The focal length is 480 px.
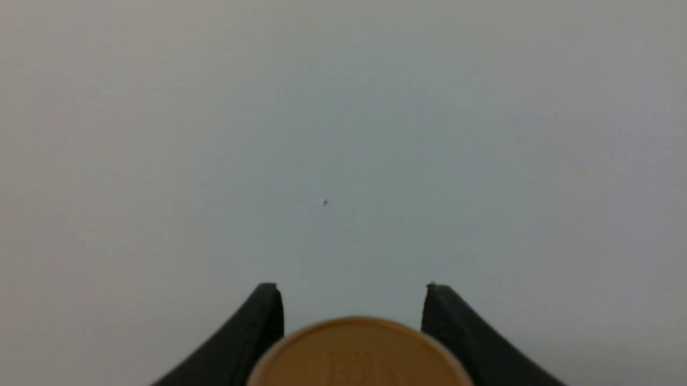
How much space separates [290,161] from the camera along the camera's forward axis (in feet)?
0.854

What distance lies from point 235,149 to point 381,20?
0.334ft

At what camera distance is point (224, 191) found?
0.867 ft

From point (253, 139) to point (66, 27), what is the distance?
0.375ft

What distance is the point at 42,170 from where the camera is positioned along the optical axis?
10.86 inches

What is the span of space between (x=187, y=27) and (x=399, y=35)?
11.0cm

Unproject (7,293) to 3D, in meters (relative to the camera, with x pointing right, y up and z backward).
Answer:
(-0.206, -0.058, -0.295)

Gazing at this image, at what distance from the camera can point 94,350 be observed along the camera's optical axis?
28.9cm

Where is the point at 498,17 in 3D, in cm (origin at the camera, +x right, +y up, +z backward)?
(7.7, 9.1, -24.4)

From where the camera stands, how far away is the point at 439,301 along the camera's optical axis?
105 mm

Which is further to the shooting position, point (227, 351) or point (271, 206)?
point (271, 206)

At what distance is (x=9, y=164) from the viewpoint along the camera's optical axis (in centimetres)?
27.8

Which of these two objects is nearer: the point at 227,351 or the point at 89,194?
the point at 227,351

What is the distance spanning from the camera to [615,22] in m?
0.241

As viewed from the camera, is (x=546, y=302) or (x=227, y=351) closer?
(x=227, y=351)

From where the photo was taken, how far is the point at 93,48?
10.13 inches

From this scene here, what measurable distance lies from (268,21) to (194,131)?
0.070 m

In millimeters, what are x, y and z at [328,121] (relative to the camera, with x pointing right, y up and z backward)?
(-9, 41, -256)

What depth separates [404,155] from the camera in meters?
0.256

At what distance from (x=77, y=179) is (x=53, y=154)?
0.019 metres

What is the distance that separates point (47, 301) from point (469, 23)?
0.946ft
